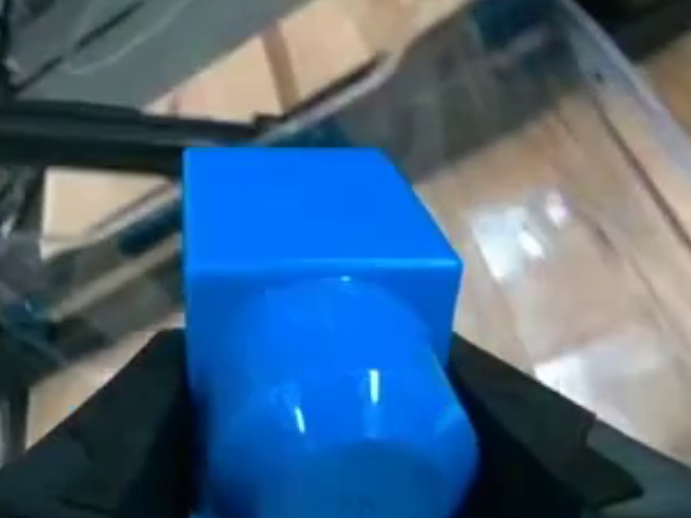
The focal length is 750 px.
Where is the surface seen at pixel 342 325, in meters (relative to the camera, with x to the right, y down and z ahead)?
(-0.001, 0.007, 0.078)

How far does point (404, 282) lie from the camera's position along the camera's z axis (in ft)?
0.28

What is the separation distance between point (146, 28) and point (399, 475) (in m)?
2.51

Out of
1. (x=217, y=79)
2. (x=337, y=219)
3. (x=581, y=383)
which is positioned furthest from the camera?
(x=217, y=79)

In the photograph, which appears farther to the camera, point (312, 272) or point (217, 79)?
point (217, 79)

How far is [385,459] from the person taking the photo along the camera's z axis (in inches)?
2.86

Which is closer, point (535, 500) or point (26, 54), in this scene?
point (535, 500)

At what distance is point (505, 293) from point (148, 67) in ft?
6.87

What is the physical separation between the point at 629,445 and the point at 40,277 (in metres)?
0.30

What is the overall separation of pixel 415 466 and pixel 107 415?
0.03 m

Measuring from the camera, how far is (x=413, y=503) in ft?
0.25

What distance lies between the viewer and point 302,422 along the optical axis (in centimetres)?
7.2

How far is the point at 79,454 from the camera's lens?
66 mm

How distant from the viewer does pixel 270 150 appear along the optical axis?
113mm

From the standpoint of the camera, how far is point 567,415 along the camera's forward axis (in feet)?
0.26

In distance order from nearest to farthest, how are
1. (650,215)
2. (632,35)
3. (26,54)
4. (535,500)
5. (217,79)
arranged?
(535,500)
(650,215)
(632,35)
(217,79)
(26,54)

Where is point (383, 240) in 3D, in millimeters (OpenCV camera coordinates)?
(4, -2, 89)

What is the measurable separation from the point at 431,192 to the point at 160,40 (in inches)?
83.66

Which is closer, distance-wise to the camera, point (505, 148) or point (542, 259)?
point (542, 259)

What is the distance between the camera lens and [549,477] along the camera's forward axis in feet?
0.23

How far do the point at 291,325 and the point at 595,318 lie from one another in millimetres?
220

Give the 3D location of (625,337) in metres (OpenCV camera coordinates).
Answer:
(0.094, 0.026, 0.270)

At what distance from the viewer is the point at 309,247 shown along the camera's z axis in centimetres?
8.6
